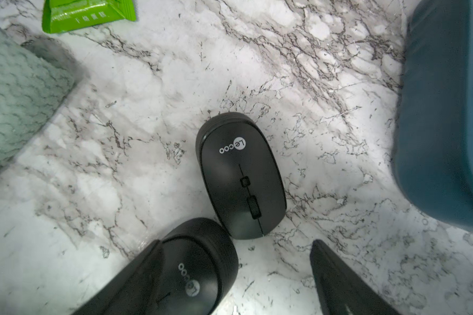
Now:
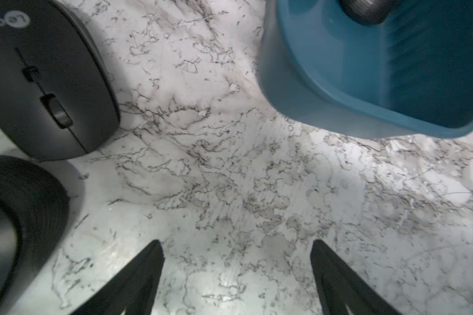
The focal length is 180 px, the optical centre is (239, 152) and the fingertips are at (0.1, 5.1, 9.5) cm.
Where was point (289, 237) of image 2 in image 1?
out of view
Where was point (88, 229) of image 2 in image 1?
[253, 293]
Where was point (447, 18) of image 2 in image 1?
out of view
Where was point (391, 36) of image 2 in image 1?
out of view
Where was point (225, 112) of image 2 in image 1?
[360, 201]
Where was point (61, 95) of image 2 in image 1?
[258, 196]
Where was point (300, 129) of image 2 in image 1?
[436, 224]
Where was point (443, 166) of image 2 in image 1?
out of view
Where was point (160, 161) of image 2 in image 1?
[305, 242]
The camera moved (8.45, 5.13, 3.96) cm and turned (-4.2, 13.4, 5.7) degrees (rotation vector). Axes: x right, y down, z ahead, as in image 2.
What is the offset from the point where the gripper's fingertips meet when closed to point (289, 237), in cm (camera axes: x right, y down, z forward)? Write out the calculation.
Match in image 1: out of view, so can't triangulate
Depth by eye: about 14.8 cm
Right of the camera: about 4.1 cm
Down from the camera: about 6.5 cm
From the fingertips = (right, down, depth) - fingertips = (4.1, 6.5, 14.8) - (0.1, 5.1, 9.5) = (4.0, 1.4, 5.3) cm
Is that point where the fingertips would close? no
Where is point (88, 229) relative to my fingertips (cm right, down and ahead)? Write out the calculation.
Match in image 1: (253, 293)
Lens distortion: small
With the camera's turn undone = (253, 293) rotated by (4.2, -13.4, -5.7) degrees = (224, 273)
Disparity in x = 224 - 88 = 136 px
Pixels from centre = 224 - 239 = -15 px
Depth = (focal length * move right - pixels from centre * move ahead) / disparity = (180 * 8.45 - (-15) * 3.96) / 136 = (1521 - (-59.4)) / 136 = 1580.4 / 136 = 11.6 cm
Right of the camera: about -9.8 cm
Down from the camera: about 4.7 cm
From the fingertips = (right, down, depth) - fingertips = (-9.8, 4.7, 11.6) - (0.1, 5.1, 9.5) = (-9.9, -0.4, 2.1) cm
Is that point where the fingertips would close? no
